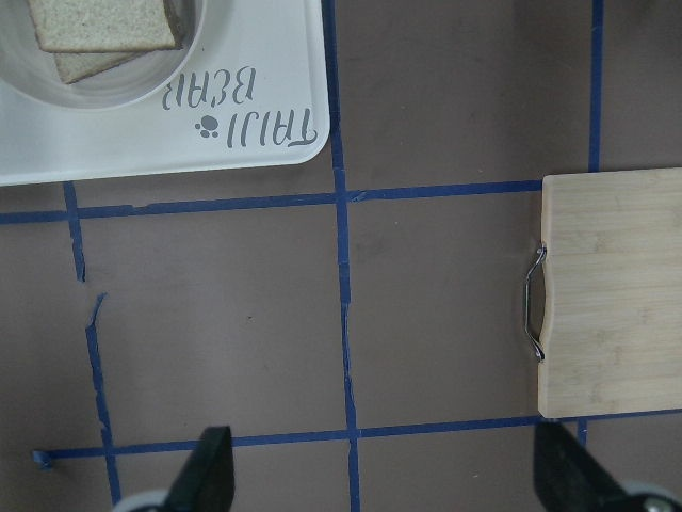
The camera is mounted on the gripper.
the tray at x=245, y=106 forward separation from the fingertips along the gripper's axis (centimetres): 29.7
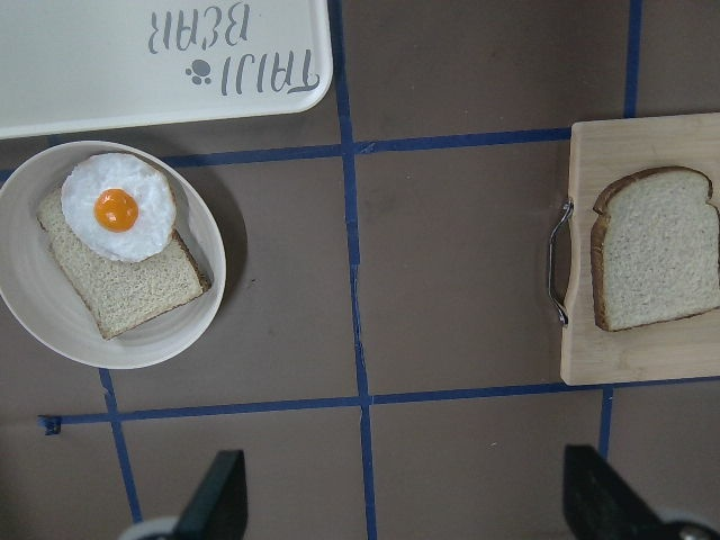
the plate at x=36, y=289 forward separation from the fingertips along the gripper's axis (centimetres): 30.6
